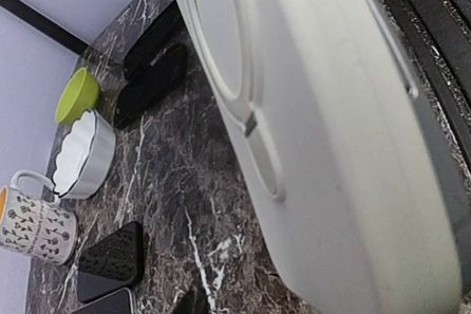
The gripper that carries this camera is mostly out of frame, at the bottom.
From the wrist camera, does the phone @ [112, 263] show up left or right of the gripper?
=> Left!
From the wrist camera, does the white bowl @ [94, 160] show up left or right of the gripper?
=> Left!
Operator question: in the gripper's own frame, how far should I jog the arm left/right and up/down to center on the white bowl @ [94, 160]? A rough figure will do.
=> Move 21 cm left and 15 cm down.
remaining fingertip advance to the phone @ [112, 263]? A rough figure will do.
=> Around 20 cm to go.
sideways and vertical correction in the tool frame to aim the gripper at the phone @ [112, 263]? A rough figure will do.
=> Move 16 cm left and 22 cm down.
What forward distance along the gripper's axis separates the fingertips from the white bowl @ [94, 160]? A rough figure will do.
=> Approx. 32 cm.
